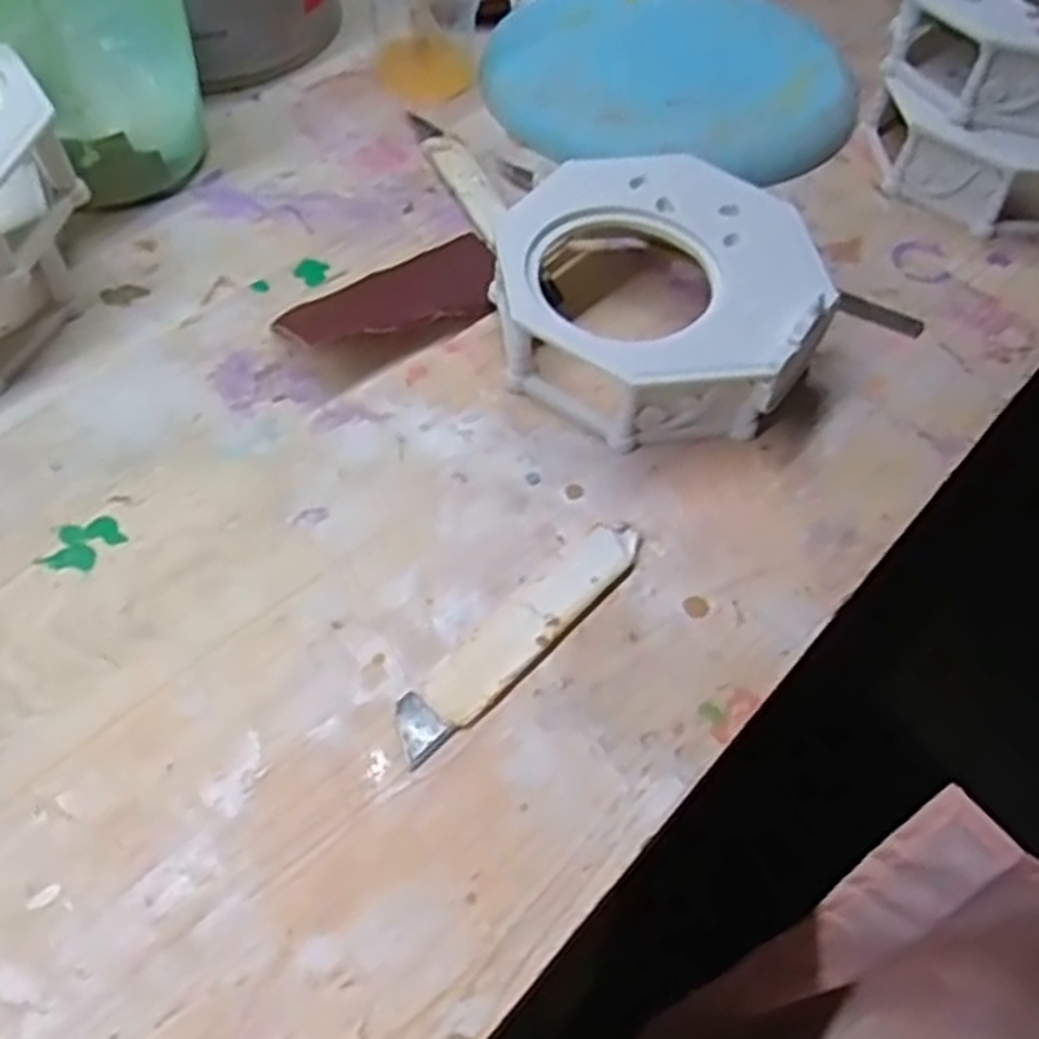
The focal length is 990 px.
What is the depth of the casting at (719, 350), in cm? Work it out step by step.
Opposite edges: (492, 292), (840, 295)
Actual size across the line of sight ≈ 13.0 cm
Size in pixels = √((840 − 492)² + (295 − 292)²) = 348 px
Depth = focal length × actual size / size in pixels = 990 × 13.0 / 348 = 37.0 cm
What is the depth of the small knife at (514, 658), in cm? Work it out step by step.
Opposite edges: (402, 743), (635, 530)
Actual size across the line of sight ≈ 9.6 cm
Size in pixels = √((635 − 402)² + (743 − 530)²) = 316 px
Depth = focal length × actual size / size in pixels = 990 × 9.6 / 316 = 30.1 cm
